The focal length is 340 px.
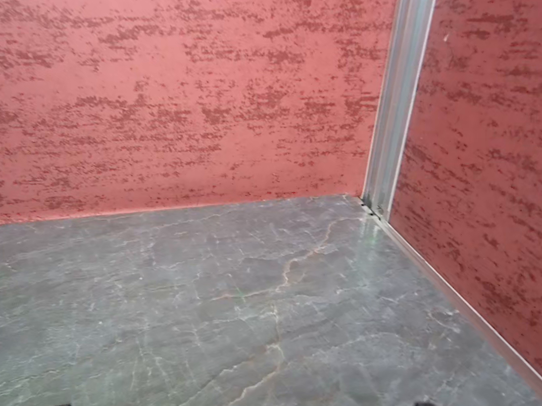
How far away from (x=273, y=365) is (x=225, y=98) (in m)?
0.319

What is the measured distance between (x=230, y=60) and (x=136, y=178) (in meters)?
0.193

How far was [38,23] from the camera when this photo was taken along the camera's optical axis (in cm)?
37.0

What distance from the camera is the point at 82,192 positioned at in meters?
0.456

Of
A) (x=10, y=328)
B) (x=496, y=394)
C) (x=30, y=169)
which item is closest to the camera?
(x=496, y=394)

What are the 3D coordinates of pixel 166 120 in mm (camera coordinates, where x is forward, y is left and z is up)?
(444, 139, 99)

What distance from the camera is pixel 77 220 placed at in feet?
1.411

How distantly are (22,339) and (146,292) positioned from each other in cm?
10.8

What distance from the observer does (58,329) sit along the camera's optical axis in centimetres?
27.4

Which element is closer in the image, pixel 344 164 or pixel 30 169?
pixel 30 169

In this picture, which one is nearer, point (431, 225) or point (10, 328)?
point (10, 328)

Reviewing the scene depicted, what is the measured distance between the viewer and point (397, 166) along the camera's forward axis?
52.3 centimetres

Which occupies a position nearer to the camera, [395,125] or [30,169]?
[30,169]

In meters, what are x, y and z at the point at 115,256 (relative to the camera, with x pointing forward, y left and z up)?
(0.368, 0.177, -0.057)

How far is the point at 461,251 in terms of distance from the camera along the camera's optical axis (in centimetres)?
41.4

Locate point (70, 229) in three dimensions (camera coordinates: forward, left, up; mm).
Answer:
(410, 256, -31)

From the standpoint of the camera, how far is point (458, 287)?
1.376ft

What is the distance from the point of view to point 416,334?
0.955 ft

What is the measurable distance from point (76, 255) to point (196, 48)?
270mm

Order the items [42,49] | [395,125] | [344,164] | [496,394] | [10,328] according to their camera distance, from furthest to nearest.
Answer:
[344,164]
[395,125]
[42,49]
[10,328]
[496,394]

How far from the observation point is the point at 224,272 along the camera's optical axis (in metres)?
0.353

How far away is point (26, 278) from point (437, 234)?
19.01 inches

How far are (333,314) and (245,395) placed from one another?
0.360 ft
